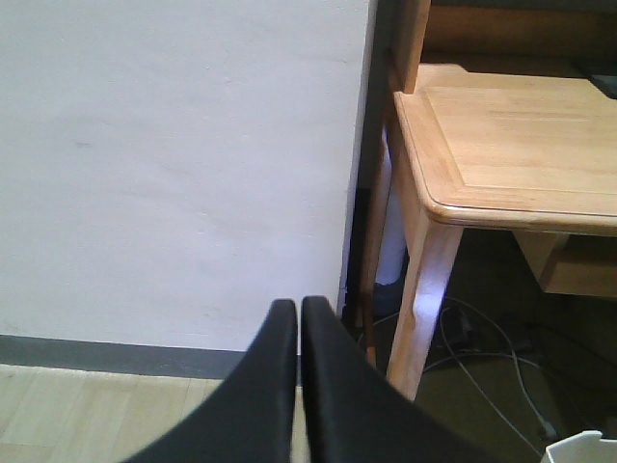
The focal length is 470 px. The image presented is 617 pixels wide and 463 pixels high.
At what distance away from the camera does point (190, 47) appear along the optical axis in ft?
2.313

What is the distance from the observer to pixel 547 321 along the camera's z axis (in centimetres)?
136.0

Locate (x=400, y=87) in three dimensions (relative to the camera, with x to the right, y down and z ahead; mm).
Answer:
(161, -194, 746)

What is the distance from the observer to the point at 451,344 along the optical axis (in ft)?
4.210

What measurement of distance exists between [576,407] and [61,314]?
47.99 inches

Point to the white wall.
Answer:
[174,164]

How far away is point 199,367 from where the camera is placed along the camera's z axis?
45.26 inches

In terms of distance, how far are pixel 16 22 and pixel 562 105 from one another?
0.800 meters

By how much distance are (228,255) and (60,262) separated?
0.349m

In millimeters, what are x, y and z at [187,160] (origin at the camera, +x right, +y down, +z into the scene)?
(-188, -87, 818)

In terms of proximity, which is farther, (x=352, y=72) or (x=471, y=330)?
(x=471, y=330)

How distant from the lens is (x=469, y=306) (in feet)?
4.588

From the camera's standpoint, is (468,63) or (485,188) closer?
(485,188)

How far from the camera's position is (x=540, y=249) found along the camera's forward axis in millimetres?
562

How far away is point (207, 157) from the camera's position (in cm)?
81.2

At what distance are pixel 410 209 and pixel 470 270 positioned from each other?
1.045 meters

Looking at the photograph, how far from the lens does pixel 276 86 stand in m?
0.730

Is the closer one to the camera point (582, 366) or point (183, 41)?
point (183, 41)
